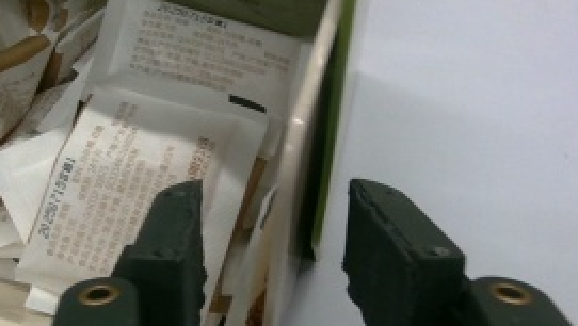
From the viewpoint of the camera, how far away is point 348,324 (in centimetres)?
16.5

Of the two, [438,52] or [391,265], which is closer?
[391,265]

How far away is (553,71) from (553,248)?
0.108 metres

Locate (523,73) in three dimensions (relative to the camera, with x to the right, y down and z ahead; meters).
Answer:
(0.117, -0.045, 0.251)

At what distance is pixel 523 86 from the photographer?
0.245 meters

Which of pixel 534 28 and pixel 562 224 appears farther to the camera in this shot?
pixel 534 28

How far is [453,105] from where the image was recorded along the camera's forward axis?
236 millimetres

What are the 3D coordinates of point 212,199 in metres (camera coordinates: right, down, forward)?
(-0.024, 0.011, 0.144)

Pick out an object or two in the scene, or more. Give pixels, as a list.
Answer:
- white printed sachet (129, 173)

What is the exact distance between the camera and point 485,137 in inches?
8.78

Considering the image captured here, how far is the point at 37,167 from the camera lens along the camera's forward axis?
146 millimetres

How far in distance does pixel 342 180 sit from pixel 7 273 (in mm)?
135

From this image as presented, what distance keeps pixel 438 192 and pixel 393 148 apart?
29mm

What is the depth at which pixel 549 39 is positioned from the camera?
0.884ft

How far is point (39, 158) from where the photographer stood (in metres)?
0.147

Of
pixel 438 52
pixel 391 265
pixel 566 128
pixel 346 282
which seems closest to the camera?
pixel 391 265

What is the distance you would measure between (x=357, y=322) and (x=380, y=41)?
163 millimetres

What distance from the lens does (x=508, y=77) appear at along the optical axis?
0.249m
